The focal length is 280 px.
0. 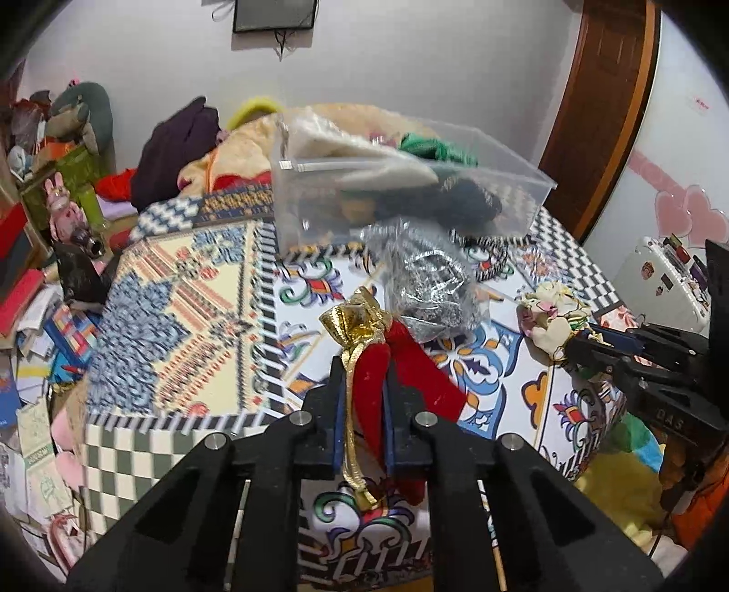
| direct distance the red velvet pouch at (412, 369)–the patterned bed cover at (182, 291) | 16.8 centimetres |
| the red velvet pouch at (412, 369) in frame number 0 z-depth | 13.3 centimetres |
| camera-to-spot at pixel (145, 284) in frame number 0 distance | 17.6 centimetres |
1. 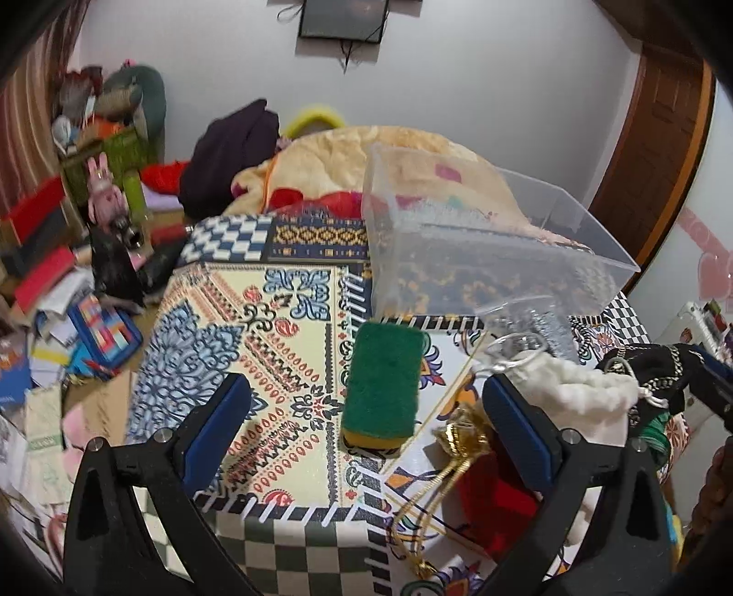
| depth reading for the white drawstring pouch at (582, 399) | 9.3 centimetres |
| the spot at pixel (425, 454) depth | 13.2 centimetres |
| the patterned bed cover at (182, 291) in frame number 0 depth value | 17.6 centimetres |
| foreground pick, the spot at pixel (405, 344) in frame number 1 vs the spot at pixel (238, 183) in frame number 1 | The spot at pixel (405, 344) in frame number 1 |
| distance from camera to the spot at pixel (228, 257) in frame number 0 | 20.4 centimetres |
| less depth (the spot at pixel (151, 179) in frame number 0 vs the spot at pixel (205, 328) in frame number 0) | The spot at pixel (205, 328) in frame number 0 |
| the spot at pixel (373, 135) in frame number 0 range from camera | 71.9 centimetres |
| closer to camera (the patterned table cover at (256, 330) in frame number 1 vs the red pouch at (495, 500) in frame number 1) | The red pouch |
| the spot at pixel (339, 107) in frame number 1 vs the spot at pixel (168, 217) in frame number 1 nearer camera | The spot at pixel (168, 217) in frame number 1 |
